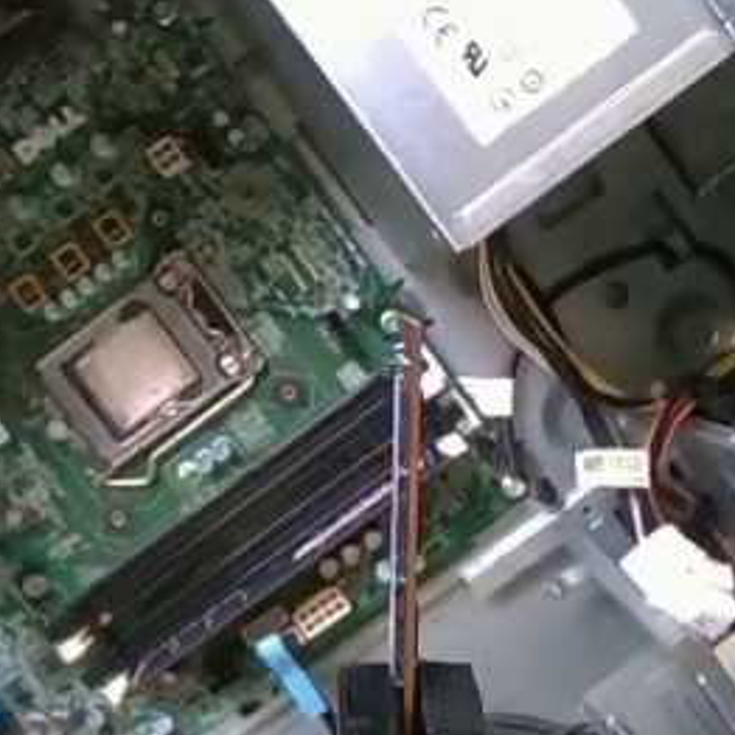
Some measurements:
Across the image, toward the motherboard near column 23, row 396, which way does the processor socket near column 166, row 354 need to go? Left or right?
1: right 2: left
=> 2
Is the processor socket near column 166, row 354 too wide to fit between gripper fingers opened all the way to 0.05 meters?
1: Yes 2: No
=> 1
